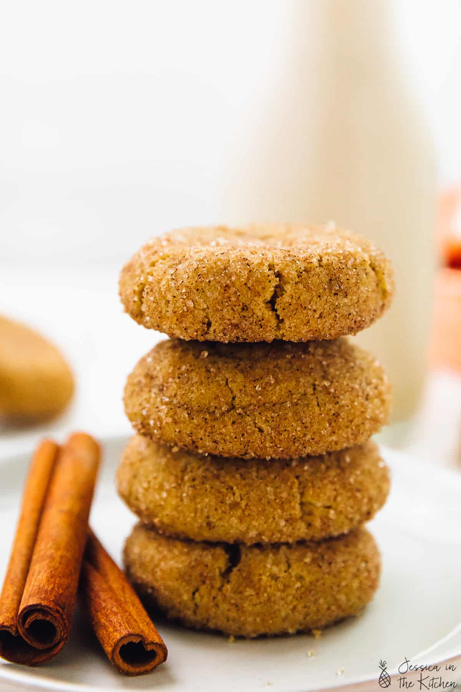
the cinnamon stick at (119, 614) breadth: 0.011 m
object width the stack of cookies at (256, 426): 0.055 m
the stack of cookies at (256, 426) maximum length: 0.090 m
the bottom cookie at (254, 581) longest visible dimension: 0.055 m
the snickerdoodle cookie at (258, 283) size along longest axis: 0.057 m
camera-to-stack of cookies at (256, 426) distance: 0.267 m
